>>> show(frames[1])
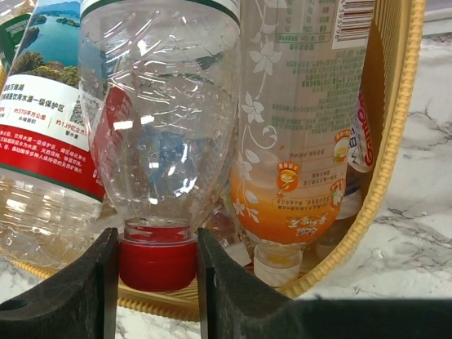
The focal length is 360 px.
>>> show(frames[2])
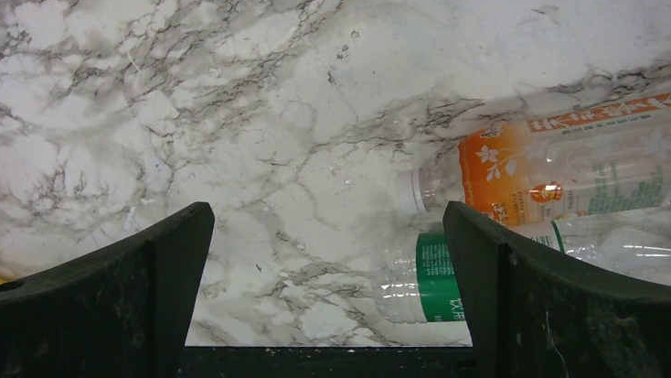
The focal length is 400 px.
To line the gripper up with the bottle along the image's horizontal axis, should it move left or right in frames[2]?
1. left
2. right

2

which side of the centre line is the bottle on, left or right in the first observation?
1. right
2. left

2

